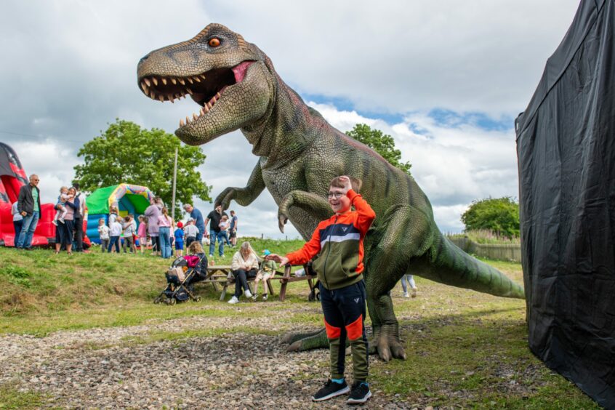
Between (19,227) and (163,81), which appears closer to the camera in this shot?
(163,81)

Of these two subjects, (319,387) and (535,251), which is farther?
(535,251)

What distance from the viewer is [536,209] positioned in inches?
168

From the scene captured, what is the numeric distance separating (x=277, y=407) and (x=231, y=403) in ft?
1.07

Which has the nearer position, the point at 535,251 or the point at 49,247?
the point at 535,251

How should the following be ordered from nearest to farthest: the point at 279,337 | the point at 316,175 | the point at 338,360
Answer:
the point at 338,360
the point at 316,175
the point at 279,337

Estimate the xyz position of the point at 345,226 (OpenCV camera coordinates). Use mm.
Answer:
(263, 148, 3229)

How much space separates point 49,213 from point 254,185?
9.80 meters

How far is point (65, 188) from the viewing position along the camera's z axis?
11102 millimetres

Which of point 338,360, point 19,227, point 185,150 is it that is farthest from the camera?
point 185,150

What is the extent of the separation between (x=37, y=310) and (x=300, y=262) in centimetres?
637

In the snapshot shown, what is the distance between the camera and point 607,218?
2.76 m

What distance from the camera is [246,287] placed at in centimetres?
977

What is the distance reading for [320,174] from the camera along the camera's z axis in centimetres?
411

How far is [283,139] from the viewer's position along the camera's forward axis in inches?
165

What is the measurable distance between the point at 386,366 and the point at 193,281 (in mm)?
6688

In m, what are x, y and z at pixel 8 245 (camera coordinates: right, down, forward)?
(-7.35, 0.99, 11.52)

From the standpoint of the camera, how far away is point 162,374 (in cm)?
385

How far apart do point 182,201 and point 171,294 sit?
74.9ft

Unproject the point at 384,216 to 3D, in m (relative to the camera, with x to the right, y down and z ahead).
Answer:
(0.73, 0.11, 4.40)

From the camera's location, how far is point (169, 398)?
330 centimetres

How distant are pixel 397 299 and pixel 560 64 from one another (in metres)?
6.56

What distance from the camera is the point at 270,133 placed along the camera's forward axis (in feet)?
13.7
